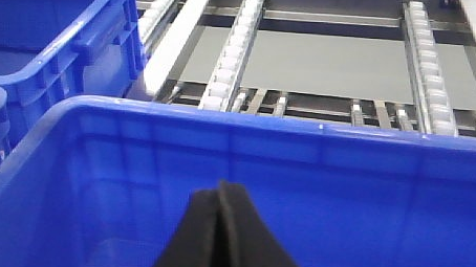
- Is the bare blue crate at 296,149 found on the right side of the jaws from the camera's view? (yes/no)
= Yes.
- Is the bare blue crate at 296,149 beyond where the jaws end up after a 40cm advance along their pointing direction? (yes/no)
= No.
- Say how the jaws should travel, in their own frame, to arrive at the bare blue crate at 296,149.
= Right: 6.2cm; down: 11.3cm; forward: 25.4cm.
